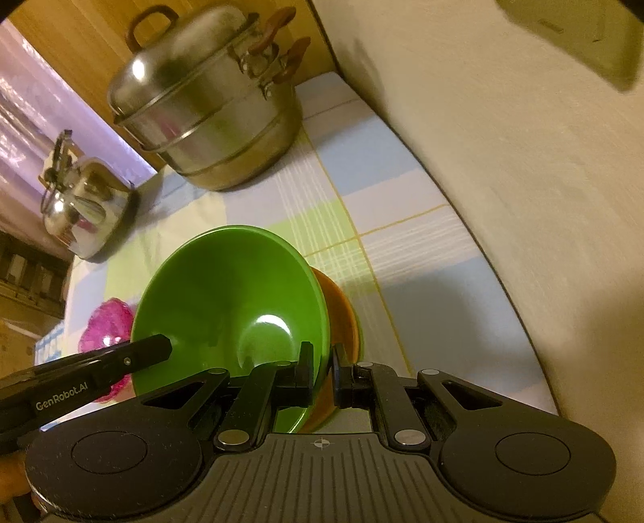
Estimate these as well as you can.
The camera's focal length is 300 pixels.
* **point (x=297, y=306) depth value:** 7.2 inches
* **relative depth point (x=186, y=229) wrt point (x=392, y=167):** 4.4 inches
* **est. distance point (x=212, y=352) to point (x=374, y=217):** 10.1 inches
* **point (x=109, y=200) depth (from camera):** 20.8 inches
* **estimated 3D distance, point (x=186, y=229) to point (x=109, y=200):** 9.3 inches
